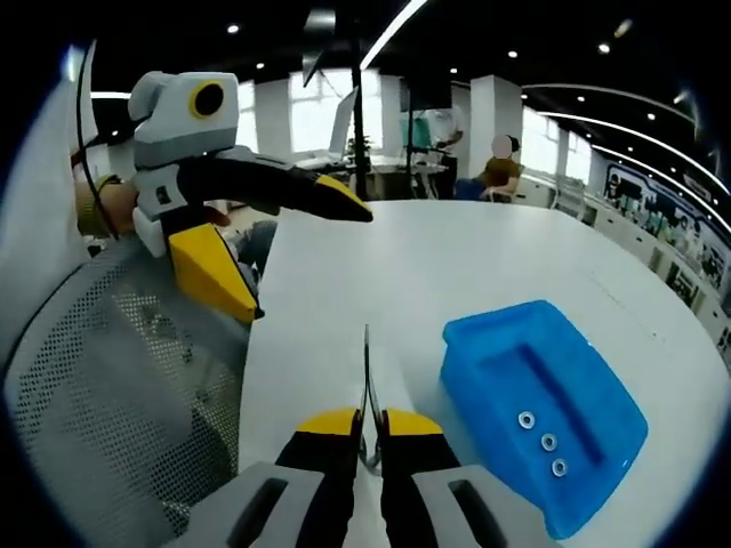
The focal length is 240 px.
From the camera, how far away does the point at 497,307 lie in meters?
0.263

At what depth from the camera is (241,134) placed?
124.98 inches

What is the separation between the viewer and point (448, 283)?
12.06 inches

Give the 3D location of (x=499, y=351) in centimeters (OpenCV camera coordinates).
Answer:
(12.2, 5.5, 19.7)

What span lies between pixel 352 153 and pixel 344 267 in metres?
2.883

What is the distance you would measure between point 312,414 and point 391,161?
2.506m

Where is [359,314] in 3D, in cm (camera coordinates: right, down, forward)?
(-1.0, 2.4, 25.8)

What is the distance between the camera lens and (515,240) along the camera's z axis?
450 mm

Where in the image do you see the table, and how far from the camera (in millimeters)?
[458,275], 323 millimeters

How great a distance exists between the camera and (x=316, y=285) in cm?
30.5

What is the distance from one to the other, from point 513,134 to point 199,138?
4397 millimetres

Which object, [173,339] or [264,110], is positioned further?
[264,110]

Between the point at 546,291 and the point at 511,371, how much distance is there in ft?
0.621

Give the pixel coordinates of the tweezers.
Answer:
(367, 378)

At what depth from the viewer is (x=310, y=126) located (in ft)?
11.099

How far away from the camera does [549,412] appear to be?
0.140m

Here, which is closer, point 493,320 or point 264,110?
point 493,320

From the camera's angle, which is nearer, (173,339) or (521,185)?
(173,339)

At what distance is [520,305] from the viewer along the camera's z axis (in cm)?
18.2
